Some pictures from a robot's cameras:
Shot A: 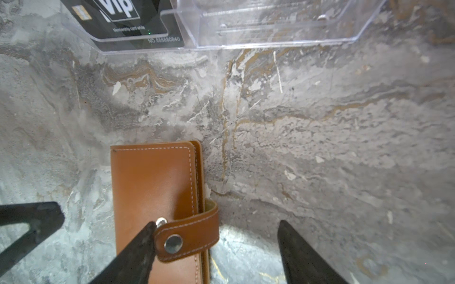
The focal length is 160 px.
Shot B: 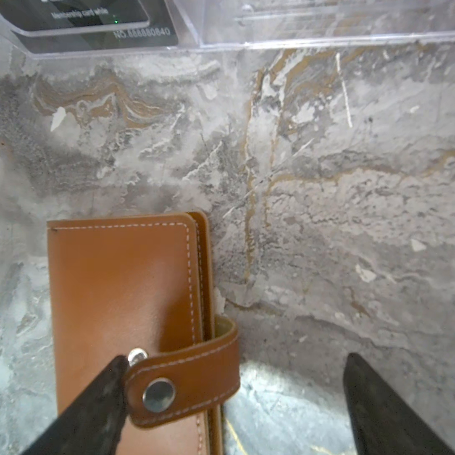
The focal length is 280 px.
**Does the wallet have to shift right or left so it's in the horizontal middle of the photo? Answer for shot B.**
Right

